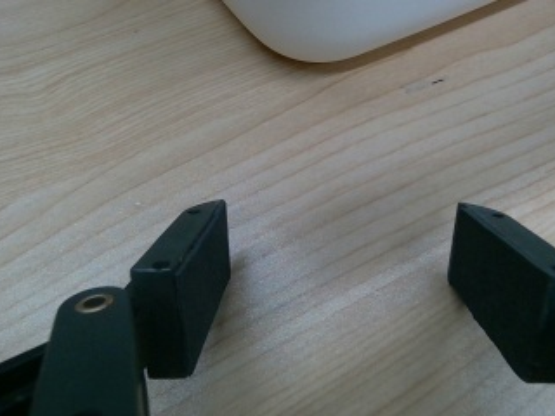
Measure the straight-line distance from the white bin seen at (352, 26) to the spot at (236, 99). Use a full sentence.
The segment joining the white bin seen at (352, 26) and the spot at (236, 99) has a length of 4.9 cm.
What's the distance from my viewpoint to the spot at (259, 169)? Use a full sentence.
Along the camera's viewing axis, the spot at (259, 169) is 12.8 cm out.
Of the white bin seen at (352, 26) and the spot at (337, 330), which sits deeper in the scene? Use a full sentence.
Of the white bin seen at (352, 26) and the spot at (337, 330), the more remote from the camera is the white bin seen at (352, 26).
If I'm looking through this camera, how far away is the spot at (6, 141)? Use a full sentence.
The range from the camera to the spot at (6, 141) is 13.8 cm.
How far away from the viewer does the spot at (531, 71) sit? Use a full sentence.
Relative to the camera, the spot at (531, 71) sits at a depth of 14.4 cm.
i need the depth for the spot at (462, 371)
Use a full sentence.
The z-distance from the camera to the spot at (462, 371) is 9.4 cm.
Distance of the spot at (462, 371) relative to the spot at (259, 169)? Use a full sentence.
The real-world distance between the spot at (259, 169) and the spot at (462, 371) is approximately 8.4 cm.
